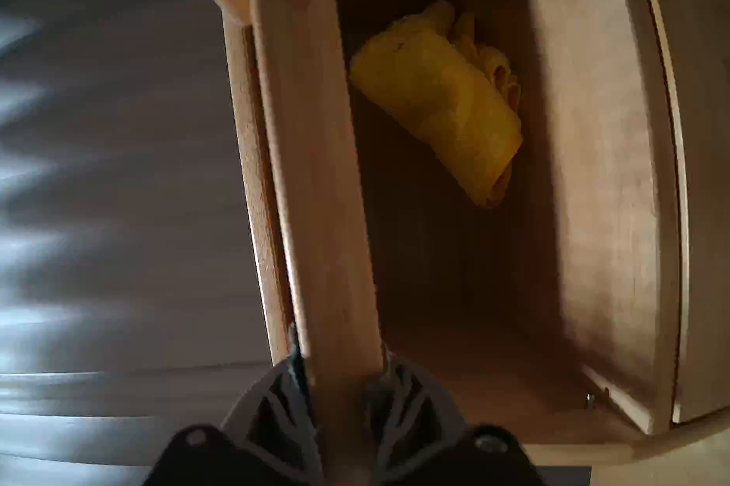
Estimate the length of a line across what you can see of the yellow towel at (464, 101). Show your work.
True span ≈ 14.1 cm
Endpoints: (389, 27), (516, 152)
Span in pixels = √((516 − 389)² + (152 − 27)²) = 178 px
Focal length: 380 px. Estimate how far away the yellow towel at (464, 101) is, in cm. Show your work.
Distance = focal length × true span / span in pixels = 380 × 14.1 / 178 = 30.1 cm
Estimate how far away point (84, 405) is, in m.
1.194
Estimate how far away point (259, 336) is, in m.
1.117
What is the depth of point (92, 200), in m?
1.074
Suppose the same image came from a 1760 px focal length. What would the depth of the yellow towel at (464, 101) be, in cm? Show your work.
Distance = focal length × true span / span in pixels = 1760 × 14.1 / 178 = 139.4 cm
